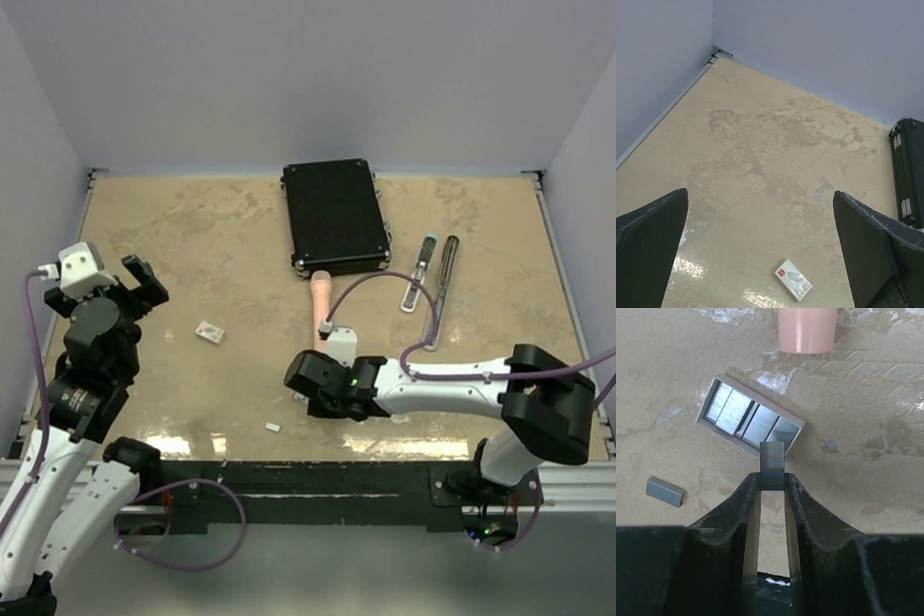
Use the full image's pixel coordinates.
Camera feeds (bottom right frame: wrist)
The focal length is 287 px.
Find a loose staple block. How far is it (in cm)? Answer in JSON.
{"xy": [665, 491], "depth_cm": 19.7}
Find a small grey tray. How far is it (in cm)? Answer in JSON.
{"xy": [706, 409], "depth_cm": 16.4}
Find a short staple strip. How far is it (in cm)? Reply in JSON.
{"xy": [771, 462], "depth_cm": 14.9}
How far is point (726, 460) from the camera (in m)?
0.182
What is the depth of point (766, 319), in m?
0.144
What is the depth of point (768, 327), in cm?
14.6
